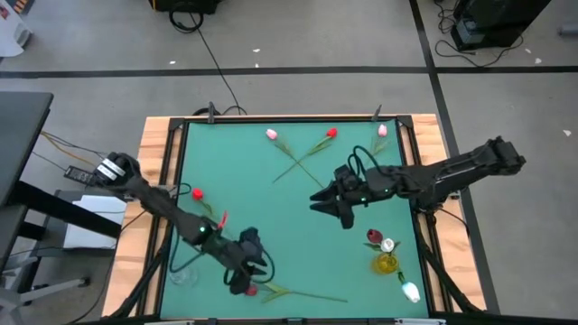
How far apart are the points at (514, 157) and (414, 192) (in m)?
0.259
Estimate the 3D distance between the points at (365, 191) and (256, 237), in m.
0.317
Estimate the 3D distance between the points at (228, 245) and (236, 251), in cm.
2.5
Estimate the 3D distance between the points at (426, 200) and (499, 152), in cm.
26.1
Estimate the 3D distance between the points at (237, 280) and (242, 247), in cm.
8.3
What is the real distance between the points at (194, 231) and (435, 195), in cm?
71.2
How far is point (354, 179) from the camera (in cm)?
67.3
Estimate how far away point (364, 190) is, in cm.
70.8
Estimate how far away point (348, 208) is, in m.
0.661
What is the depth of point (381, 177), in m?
0.640
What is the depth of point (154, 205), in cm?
67.1
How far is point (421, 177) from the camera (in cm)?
69.4
